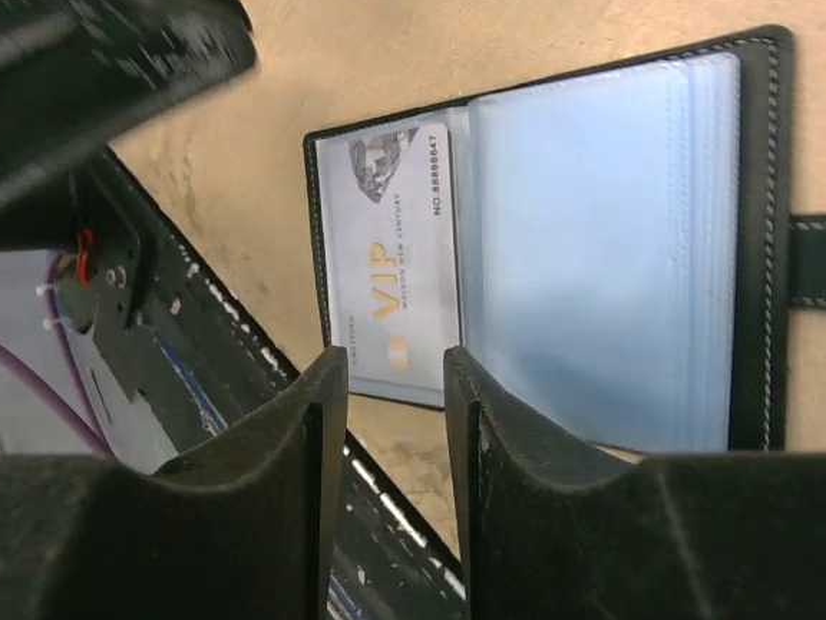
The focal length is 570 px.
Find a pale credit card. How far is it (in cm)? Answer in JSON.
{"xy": [385, 181], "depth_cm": 19.3}
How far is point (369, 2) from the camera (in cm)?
19.9
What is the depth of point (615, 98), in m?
0.140
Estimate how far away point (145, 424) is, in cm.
35.7
